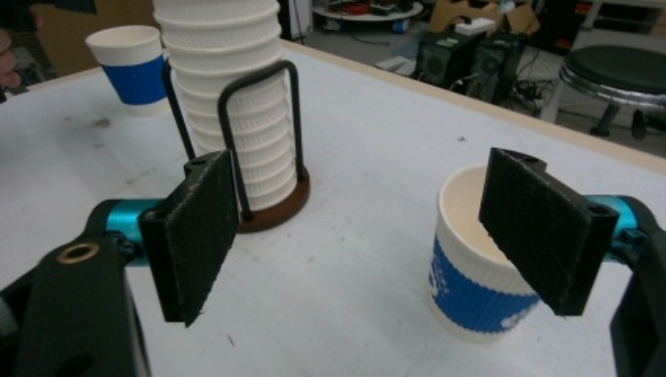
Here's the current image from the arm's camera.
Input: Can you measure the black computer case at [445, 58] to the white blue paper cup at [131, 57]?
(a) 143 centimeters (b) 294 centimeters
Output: (a) 143 centimeters
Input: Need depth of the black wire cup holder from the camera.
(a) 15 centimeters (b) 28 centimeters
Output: (b) 28 centimeters
